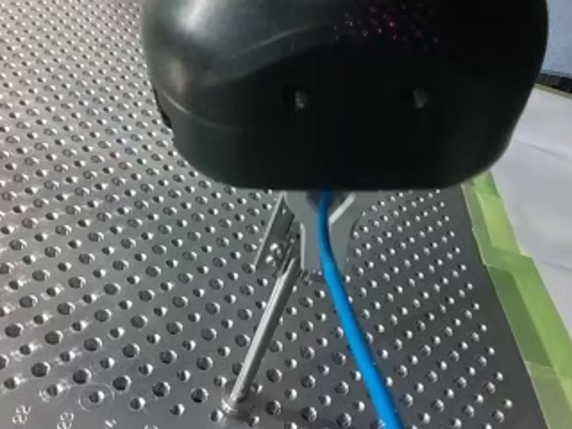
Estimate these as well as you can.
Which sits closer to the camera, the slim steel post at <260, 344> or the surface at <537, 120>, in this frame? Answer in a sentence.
Of the slim steel post at <260, 344> and the surface at <537, 120>, the shallower in depth is the slim steel post at <260, 344>.
